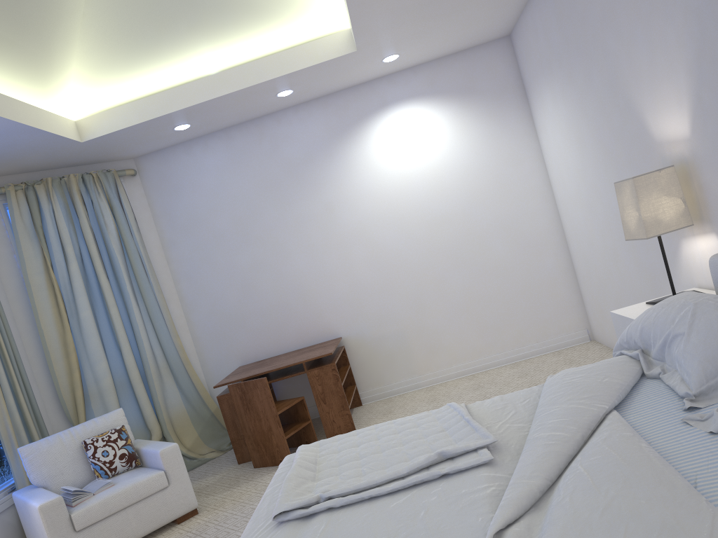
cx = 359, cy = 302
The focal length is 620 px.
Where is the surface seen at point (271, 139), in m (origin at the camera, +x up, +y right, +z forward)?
(1.32, -0.71, 5.03)

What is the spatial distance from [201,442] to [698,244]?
3835 millimetres

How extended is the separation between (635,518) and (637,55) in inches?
93.2

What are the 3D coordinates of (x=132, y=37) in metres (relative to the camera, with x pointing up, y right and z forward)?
(1.69, -1.44, 3.95)

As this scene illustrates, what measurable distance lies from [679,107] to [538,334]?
2675mm

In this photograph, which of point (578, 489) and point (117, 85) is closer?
point (578, 489)

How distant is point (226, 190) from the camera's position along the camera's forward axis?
5.09 meters

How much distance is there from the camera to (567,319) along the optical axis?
5012 millimetres

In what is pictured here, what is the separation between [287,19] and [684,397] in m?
3.41

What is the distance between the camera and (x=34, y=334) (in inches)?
177

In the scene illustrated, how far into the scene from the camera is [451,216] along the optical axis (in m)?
5.00

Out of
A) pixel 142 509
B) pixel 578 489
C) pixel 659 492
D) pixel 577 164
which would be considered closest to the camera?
pixel 659 492

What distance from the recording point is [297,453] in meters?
2.30

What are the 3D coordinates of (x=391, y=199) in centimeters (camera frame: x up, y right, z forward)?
(83, 26, 502)

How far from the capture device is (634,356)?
2.26 metres

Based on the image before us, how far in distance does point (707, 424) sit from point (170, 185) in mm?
4456

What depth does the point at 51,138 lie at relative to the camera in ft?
13.2

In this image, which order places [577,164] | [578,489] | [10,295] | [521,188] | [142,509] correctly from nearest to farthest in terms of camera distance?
[578,489], [142,509], [577,164], [10,295], [521,188]

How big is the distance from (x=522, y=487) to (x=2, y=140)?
147 inches

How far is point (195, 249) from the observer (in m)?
5.15

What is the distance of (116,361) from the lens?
476cm

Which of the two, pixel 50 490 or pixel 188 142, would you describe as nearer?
pixel 50 490
